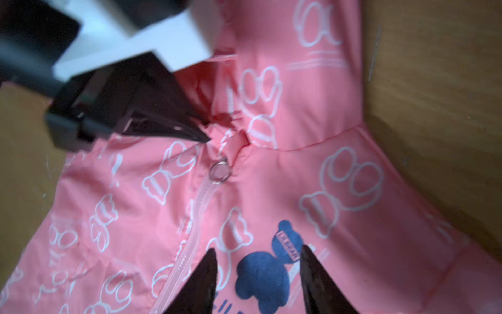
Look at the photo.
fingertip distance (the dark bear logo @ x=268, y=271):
2.6 inches
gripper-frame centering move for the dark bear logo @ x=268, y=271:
right 0.5 inches, down 2.3 inches
